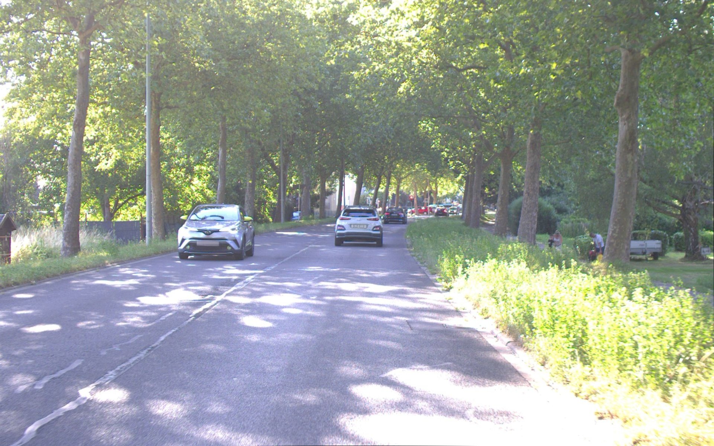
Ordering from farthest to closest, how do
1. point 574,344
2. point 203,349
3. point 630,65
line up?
1. point 630,65
2. point 203,349
3. point 574,344

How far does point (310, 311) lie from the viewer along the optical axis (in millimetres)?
18197

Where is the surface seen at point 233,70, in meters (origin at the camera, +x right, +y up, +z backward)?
(-4.17, 5.07, -43.75)

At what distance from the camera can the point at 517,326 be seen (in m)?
14.9

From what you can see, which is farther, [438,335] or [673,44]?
[673,44]

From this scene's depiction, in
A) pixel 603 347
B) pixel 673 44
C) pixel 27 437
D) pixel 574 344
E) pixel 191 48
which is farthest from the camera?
pixel 191 48

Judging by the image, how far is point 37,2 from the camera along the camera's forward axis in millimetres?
30646

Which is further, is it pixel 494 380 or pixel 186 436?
pixel 494 380

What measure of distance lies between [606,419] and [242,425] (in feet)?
8.45

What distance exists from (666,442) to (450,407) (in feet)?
7.66

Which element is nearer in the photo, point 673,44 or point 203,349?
point 203,349

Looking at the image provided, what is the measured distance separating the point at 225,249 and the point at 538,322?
71.4 feet

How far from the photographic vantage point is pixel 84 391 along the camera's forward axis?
400 inches

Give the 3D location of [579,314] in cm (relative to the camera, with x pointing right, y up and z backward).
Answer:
(215, -91, -1214)

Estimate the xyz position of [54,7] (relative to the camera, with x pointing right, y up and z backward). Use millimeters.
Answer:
(-7238, 5058, -30680)

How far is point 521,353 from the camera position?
13.6m

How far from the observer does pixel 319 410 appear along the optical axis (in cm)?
958

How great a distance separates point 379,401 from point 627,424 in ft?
6.79

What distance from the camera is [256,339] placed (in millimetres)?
14288

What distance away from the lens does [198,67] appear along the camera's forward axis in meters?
47.7

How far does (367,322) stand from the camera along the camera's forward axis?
1674 centimetres

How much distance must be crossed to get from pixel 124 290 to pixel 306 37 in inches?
999

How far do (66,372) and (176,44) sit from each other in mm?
27110
